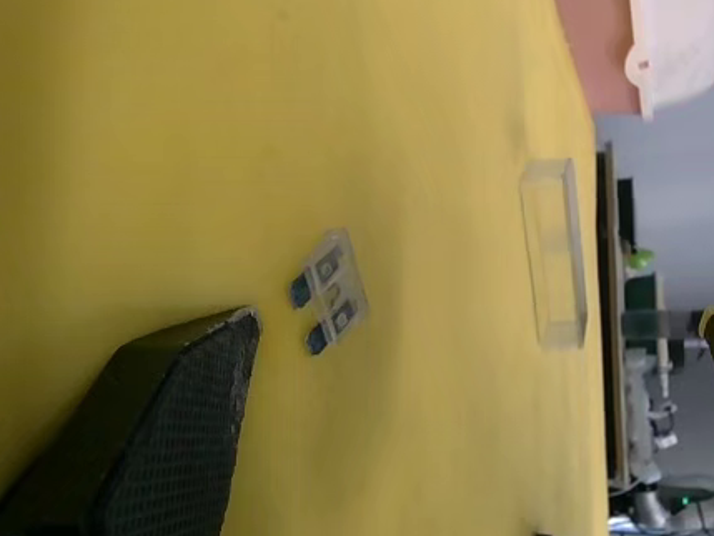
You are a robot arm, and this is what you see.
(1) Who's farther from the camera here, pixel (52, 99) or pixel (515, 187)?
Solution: Pixel (515, 187)
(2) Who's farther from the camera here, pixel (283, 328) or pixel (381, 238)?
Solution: Pixel (381, 238)
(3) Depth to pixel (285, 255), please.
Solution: 115 mm
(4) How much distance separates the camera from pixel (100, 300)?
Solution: 78 mm
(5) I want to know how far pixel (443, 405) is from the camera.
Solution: 186 mm
